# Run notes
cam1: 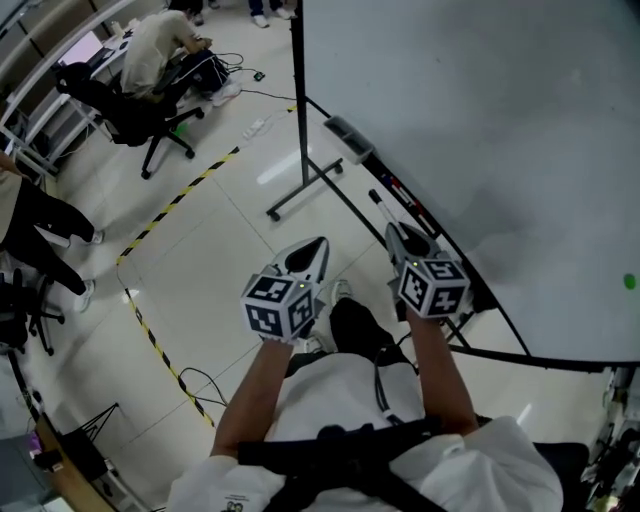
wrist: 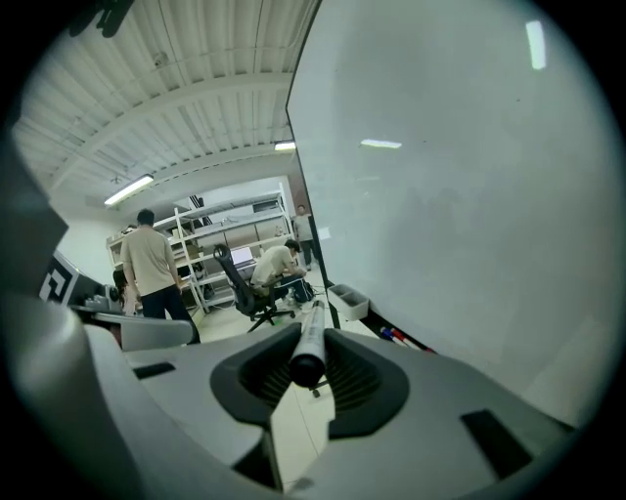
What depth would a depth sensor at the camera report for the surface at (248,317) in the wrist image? about 2.063 metres
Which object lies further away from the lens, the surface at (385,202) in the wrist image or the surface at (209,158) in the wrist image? the surface at (209,158) in the wrist image
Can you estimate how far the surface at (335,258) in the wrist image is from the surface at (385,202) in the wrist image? about 0.334 metres
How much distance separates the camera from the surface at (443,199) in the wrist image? about 0.152 metres
